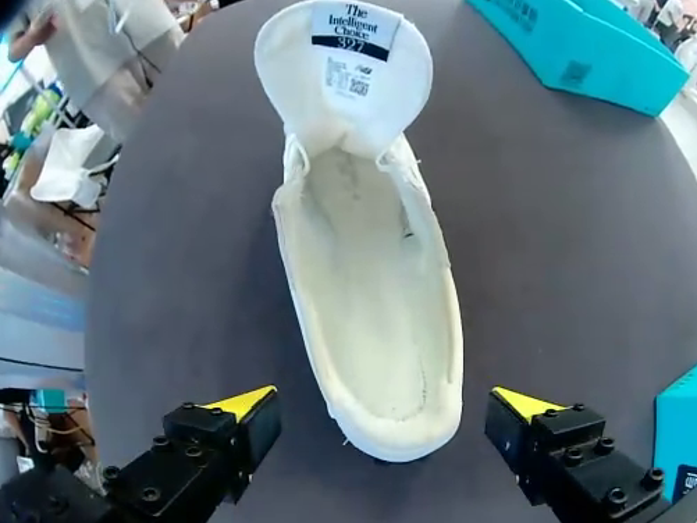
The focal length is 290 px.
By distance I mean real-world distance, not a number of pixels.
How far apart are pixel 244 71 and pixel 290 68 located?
330mm

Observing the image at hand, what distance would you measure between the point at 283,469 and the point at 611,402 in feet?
0.97

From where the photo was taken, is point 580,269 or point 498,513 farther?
point 580,269

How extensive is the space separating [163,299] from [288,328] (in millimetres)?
140

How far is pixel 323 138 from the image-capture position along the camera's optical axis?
6.34 inches

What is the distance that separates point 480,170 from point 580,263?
13.0cm

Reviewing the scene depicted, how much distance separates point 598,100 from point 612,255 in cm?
28.3

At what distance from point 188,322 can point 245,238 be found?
9.3 cm

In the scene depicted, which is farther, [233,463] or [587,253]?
[587,253]

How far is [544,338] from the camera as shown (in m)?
0.19

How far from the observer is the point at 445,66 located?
1.009 feet

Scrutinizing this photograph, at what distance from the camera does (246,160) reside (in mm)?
285

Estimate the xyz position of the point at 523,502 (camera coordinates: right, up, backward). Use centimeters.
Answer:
(13.9, -19.9, -14.6)

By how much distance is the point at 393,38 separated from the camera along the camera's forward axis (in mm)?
94

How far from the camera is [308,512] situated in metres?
0.17

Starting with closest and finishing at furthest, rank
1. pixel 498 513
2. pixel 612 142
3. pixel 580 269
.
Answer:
pixel 498 513 < pixel 580 269 < pixel 612 142

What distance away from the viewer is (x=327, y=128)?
0.511ft

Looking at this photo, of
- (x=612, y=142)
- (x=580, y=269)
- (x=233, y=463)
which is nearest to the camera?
(x=233, y=463)

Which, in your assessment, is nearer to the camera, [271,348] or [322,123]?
[322,123]

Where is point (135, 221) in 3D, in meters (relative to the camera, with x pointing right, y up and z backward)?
(-0.261, 0.054, -0.286)

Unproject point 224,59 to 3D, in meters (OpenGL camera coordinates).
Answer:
(-0.224, 0.350, -0.384)

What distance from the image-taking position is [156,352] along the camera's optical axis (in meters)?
0.23

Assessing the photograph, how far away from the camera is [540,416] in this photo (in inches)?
2.41
